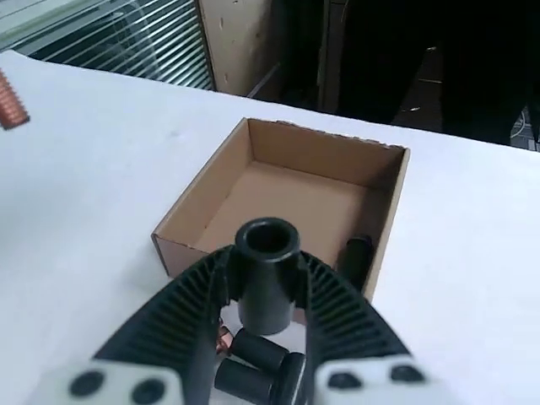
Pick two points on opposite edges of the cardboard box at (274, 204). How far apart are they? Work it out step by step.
True size ~ 15.7 cm
Endpoints: (181, 194), (392, 217)
Size in pixels = sqrt((392 - 181)**2 + (217 - 194)**2) = 212 px
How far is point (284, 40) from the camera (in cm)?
167.1
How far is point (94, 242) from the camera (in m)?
0.318
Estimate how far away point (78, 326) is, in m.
0.264
